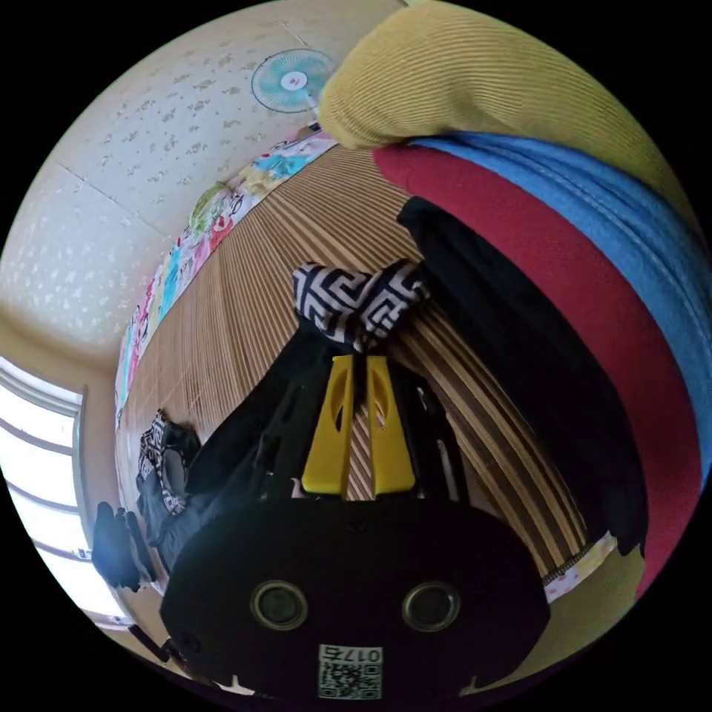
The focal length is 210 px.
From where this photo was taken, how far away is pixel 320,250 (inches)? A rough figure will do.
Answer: ~9 inches
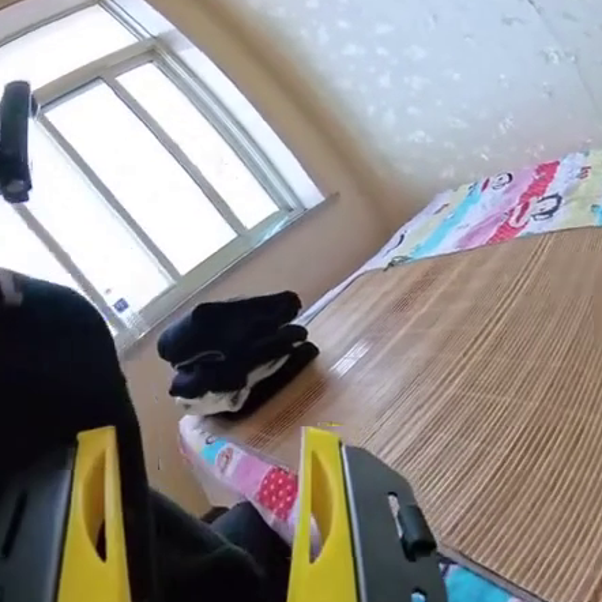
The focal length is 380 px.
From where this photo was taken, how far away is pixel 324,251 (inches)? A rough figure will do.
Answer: ~75 inches
